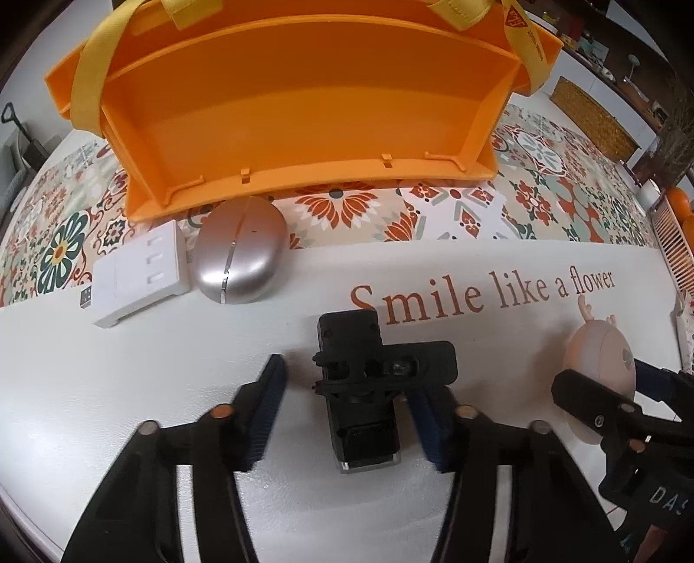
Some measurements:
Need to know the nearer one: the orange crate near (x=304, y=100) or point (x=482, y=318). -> orange crate near (x=304, y=100)
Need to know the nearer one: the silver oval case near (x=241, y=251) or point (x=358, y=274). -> silver oval case near (x=241, y=251)
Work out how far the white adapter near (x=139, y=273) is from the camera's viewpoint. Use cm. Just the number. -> 12.4
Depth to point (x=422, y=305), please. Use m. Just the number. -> 0.144
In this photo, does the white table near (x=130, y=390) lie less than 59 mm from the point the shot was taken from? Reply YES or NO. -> NO
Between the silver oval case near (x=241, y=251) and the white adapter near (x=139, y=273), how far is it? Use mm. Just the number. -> 74
